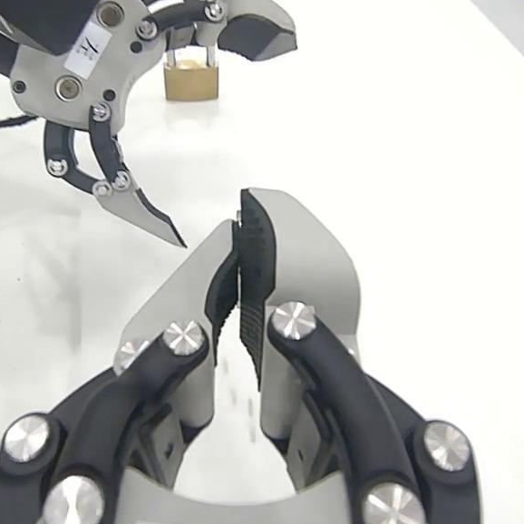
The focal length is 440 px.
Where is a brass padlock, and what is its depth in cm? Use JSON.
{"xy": [189, 81], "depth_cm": 35.2}
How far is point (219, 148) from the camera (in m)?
0.338
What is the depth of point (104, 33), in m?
0.196
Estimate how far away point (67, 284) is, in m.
0.266
